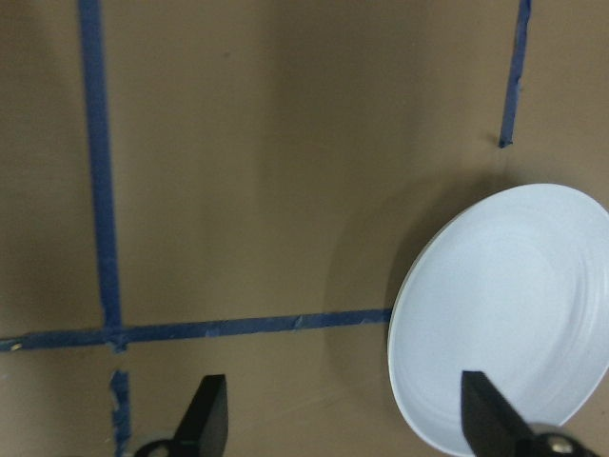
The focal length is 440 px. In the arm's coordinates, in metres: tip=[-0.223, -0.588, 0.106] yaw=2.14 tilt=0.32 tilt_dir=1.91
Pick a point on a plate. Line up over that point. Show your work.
Plate: pixel (504, 295)
Where the gripper would land: (270, 293)
Error right in the image: about 0.174 m
Error up in the image: about -0.022 m
Image right, in the arm's axes = (cos(yaw), sin(yaw)) = (cos(2.14), sin(2.14)) = (-0.539, 0.842)
Image up, in the arm's axes = (-sin(yaw), cos(yaw)) = (-0.842, -0.539)
Move = error right * image right + error up * image up = 0.174 * (-0.539, 0.842) + (-0.022) * (-0.842, -0.539) = (-0.075, 0.158) m
Goal = tip + move = (-0.223, -0.588) + (-0.075, 0.158) = (-0.298, -0.430) m
Length of the move = sqrt((-0.075)^2 + 0.158^2) = 0.175 m
Lined up before the move (within 0.02 m)? 0.175 >= 0.02, so no
